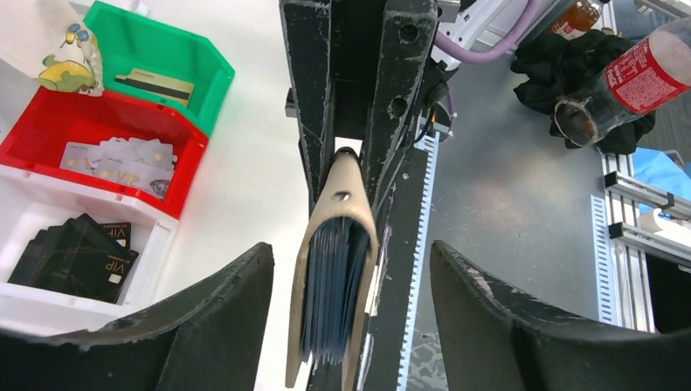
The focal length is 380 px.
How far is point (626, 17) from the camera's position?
1.05 metres

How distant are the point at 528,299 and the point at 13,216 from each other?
0.54 metres

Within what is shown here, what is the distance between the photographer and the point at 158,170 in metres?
0.50

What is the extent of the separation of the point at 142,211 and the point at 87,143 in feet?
0.50

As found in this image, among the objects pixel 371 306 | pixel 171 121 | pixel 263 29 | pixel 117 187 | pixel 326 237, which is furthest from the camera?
pixel 263 29

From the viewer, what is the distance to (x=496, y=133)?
0.71m

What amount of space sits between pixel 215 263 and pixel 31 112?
0.26 metres

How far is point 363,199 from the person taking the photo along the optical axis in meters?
0.13

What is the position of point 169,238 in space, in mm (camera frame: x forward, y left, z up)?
(454, 209, -52)

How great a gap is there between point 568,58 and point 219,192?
716mm

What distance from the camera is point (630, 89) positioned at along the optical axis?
1.949 ft

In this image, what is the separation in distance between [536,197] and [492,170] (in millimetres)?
100

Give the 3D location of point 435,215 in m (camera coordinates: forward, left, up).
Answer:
(0.606, -0.145, -0.032)

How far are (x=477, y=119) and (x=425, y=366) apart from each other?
454 mm

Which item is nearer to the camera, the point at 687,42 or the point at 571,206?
the point at 687,42

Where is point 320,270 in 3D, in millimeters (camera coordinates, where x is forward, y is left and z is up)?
(124, 8, -25)

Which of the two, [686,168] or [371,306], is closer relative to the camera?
[371,306]

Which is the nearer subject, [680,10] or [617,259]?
[617,259]

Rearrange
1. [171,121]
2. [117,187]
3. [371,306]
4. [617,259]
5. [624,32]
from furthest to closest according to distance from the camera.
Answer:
[624,32], [617,259], [371,306], [171,121], [117,187]

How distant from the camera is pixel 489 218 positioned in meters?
0.63

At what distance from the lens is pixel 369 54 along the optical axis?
7.00 inches

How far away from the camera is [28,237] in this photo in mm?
438

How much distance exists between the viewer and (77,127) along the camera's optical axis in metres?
0.49
